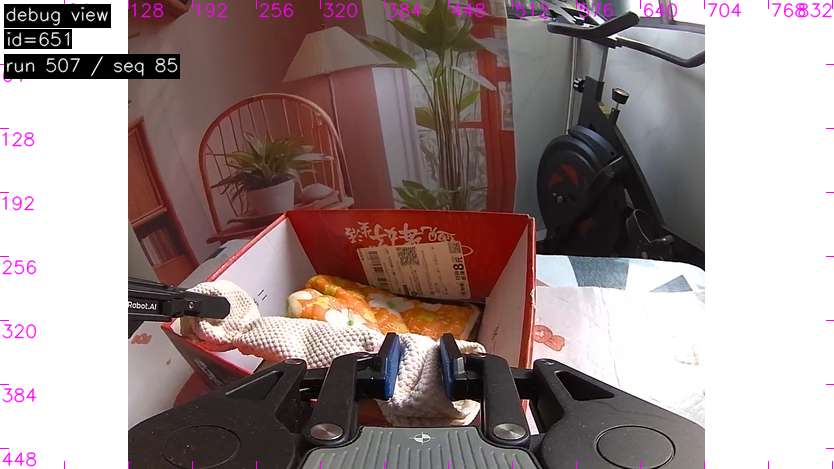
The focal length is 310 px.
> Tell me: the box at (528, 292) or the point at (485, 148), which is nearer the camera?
the box at (528, 292)
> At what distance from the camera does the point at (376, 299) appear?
34.9 cm
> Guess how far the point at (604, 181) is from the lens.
81.4 cm
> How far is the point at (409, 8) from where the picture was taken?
65.2 cm
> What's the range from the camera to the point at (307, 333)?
16.7 cm
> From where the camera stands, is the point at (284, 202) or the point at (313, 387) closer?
the point at (313, 387)
